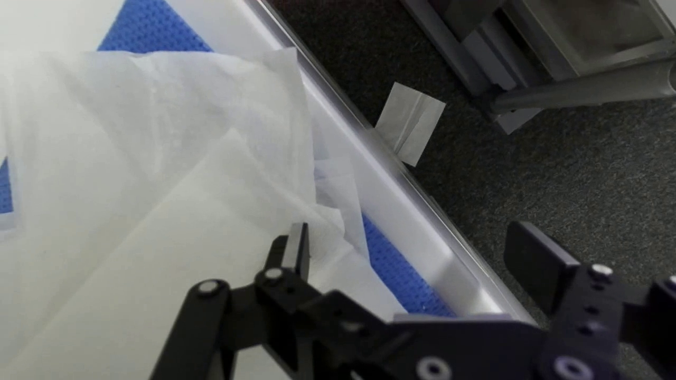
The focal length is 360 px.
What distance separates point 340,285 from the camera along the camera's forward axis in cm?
17.2

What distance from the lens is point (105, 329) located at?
19.4cm

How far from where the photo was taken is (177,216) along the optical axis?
17.5cm

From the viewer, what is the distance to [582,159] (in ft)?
3.297

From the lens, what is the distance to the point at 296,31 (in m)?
1.024

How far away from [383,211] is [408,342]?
0.315 feet

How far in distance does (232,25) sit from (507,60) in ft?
2.962

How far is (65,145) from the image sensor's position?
0.573 feet

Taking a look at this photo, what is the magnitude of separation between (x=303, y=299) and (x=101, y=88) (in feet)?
0.465

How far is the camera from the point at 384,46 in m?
1.004

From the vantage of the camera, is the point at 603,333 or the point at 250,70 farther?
the point at 250,70

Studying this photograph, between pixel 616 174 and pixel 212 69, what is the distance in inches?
46.70

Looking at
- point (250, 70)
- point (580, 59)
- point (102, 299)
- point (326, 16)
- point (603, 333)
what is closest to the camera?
point (603, 333)

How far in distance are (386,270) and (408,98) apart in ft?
3.006

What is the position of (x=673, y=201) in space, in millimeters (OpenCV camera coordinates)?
(941, 34, 1001)

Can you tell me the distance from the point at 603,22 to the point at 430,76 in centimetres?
40.9

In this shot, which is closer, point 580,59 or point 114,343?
point 114,343

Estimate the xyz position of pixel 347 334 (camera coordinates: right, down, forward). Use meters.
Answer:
(0.003, 0.033, 0.083)

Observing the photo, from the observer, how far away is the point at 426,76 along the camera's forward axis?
1006 millimetres

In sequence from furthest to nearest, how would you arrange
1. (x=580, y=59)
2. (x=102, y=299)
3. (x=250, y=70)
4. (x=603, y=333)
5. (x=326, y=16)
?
(x=326, y=16) > (x=580, y=59) > (x=102, y=299) > (x=250, y=70) > (x=603, y=333)

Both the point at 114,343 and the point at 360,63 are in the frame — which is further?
the point at 360,63

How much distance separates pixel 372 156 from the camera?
0.170 metres

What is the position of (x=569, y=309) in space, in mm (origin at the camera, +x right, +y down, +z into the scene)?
(57, 29, 87)
